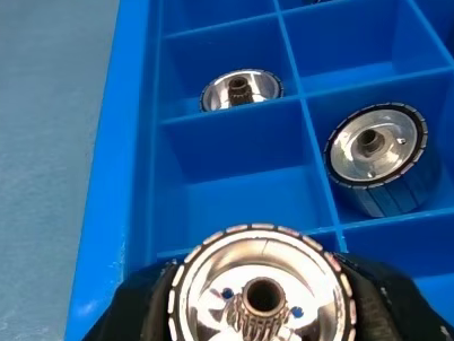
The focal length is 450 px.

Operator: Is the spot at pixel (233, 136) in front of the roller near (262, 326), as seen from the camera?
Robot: no
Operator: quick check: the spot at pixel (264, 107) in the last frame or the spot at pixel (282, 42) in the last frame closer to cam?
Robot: spot at pixel (264, 107) in the last frame
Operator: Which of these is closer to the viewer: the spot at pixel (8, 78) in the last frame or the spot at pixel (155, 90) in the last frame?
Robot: spot at pixel (155, 90) in the last frame
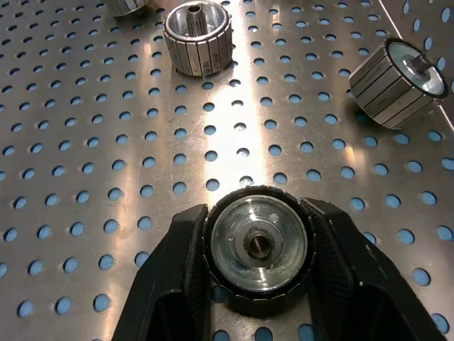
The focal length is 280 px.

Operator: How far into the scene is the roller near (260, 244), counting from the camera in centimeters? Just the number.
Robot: 9.4
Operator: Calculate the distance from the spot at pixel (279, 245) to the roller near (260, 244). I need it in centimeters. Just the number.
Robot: 0.6
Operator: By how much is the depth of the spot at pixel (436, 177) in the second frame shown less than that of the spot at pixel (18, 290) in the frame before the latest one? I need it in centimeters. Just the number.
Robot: 4.6
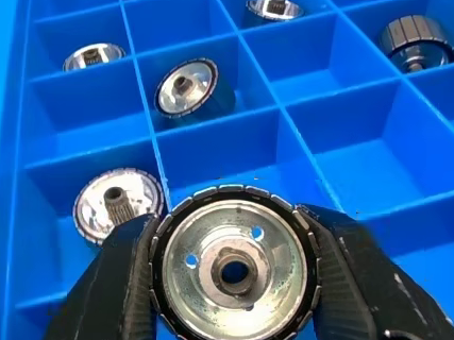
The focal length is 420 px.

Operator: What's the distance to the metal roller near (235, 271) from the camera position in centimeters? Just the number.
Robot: 9.7
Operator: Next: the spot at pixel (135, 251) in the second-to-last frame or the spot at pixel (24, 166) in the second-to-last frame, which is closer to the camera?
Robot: spot at pixel (135, 251) in the second-to-last frame
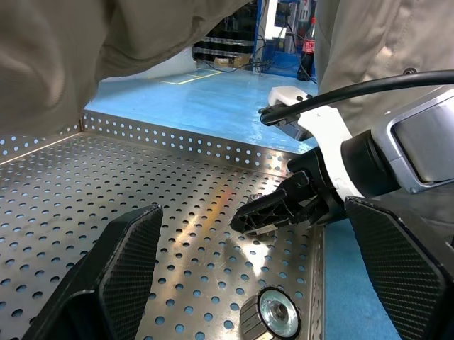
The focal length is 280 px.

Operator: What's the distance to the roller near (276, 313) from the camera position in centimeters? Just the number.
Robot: 17.3
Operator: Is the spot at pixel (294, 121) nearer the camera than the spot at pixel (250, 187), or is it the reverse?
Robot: spot at pixel (294, 121)
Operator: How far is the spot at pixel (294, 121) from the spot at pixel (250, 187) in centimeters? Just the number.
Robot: 15.9
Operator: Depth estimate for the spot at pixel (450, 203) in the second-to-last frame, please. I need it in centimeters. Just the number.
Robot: 13.8
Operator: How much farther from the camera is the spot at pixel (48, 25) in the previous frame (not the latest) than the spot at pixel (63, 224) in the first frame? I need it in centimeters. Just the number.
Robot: 3.3
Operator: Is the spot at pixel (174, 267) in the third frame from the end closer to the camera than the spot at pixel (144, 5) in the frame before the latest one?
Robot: yes
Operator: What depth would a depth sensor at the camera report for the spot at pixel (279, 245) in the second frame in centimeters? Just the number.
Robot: 9.3
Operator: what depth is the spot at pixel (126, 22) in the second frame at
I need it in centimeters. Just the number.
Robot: 18.9
